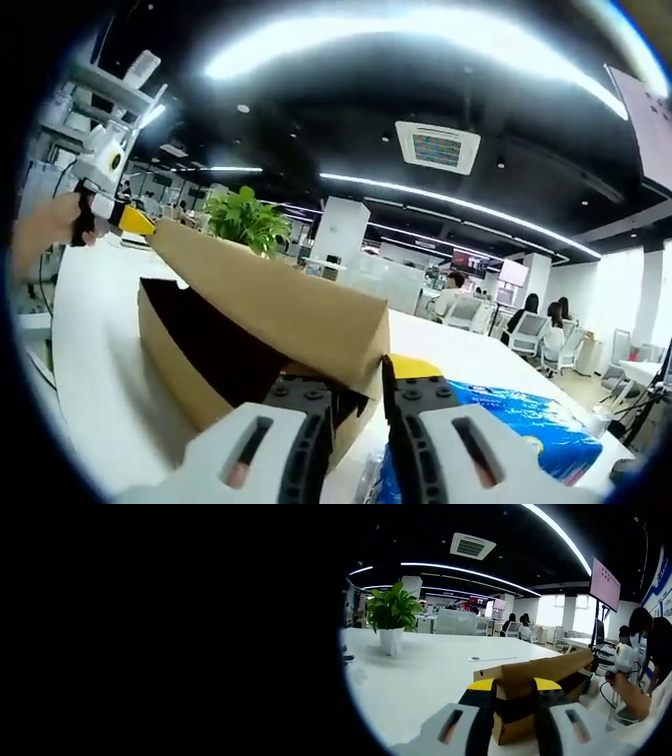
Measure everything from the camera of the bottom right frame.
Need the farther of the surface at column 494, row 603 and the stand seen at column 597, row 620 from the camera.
The surface at column 494, row 603.

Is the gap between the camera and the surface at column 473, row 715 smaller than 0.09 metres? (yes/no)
Yes.

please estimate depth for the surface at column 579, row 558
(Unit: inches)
66.5 inches.

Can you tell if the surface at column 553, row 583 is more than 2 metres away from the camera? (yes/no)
Yes.

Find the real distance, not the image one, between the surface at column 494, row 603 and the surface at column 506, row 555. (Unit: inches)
65.9 inches.

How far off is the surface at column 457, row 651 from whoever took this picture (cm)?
57.0 centimetres.

